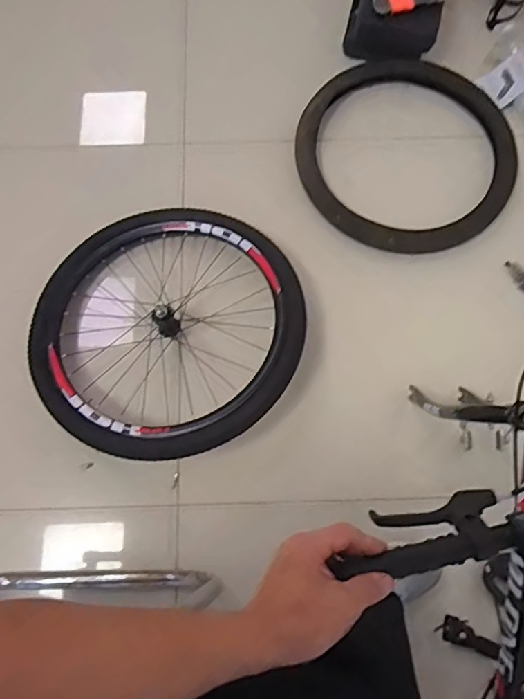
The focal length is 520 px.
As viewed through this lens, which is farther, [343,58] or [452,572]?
[343,58]

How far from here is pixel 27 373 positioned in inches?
38.48

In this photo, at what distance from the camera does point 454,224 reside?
1.133 metres

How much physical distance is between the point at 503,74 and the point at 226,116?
648 millimetres

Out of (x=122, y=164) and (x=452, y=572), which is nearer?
(x=452, y=572)

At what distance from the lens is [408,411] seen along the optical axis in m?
1.034

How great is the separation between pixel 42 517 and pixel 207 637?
737mm

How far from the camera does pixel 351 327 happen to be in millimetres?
1023

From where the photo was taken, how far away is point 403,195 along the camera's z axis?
1141mm

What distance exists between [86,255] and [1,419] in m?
0.382

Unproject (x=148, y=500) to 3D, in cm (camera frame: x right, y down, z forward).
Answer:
(-21.7, 28.7, 100.1)

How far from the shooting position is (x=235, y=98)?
118.4cm

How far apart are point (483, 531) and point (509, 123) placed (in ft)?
3.477

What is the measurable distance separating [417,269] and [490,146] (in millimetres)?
359

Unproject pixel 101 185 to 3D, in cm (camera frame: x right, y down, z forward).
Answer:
(-37.8, -38.6, 123.0)

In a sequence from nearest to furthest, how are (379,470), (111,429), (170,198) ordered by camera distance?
(111,429) → (379,470) → (170,198)

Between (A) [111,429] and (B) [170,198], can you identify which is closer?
(A) [111,429]

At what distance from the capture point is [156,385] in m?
0.986

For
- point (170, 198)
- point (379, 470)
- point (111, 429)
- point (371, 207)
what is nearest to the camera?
point (111, 429)

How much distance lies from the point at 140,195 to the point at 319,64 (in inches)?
20.28

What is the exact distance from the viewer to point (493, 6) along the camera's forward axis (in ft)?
4.219

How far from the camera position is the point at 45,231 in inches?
43.50

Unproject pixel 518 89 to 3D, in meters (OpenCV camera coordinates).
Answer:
(0.585, -0.593, 1.196)
